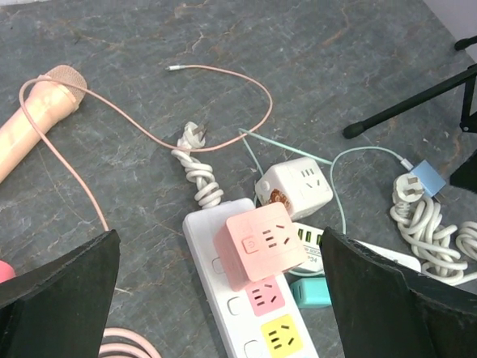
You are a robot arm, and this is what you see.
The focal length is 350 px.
Input: If a box is put right beside the plug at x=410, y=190 on its left-hand side in the picture, is it horizontally closer to the pink microphone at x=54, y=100 than the plug is?
Output: Yes.
Input: To lose sight of the plug as quickly as possible by panning, which way should the camera go, right or left?
Output: Left.
Input: Does dragging the pink microphone leftward take it away from the middle of the image?
Output: Yes.
